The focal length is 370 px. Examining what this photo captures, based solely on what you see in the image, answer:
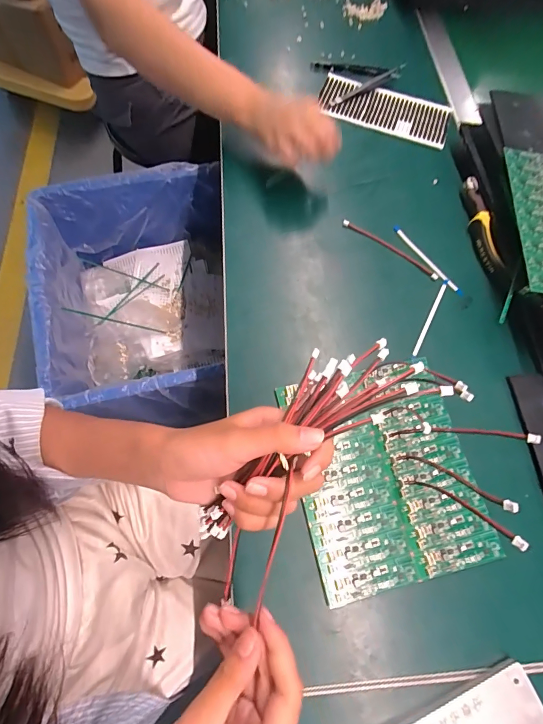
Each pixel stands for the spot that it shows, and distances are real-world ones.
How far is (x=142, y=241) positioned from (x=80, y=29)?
33.6cm

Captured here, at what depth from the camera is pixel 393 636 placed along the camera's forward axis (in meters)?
0.313

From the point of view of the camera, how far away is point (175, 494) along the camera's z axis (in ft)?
0.820

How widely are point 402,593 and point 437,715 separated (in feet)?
0.268

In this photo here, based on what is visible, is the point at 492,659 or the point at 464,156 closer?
the point at 492,659

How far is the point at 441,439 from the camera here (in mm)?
368

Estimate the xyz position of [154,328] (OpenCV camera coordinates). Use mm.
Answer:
(-221, -63, 696)

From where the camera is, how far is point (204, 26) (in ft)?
2.328

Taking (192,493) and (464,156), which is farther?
(464,156)

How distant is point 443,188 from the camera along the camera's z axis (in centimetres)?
49.1

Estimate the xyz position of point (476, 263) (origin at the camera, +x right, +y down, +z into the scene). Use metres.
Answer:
(0.249, -0.120, 0.450)

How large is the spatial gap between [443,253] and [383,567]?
1.187 ft

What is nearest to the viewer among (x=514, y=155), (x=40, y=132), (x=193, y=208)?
(x=514, y=155)

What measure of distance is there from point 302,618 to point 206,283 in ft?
2.026

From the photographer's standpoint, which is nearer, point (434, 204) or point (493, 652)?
point (493, 652)

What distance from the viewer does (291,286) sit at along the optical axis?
0.428m

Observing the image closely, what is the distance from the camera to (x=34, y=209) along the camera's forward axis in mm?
618

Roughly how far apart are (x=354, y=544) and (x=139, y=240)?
2.230 ft

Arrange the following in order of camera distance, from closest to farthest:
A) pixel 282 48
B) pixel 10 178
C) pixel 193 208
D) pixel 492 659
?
pixel 492 659 < pixel 282 48 < pixel 193 208 < pixel 10 178

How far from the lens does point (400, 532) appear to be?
336mm

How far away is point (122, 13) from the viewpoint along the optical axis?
0.372 meters

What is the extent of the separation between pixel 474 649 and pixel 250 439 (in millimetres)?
286

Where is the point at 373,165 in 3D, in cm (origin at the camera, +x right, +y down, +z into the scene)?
(13.7, -26.4, 49.5)
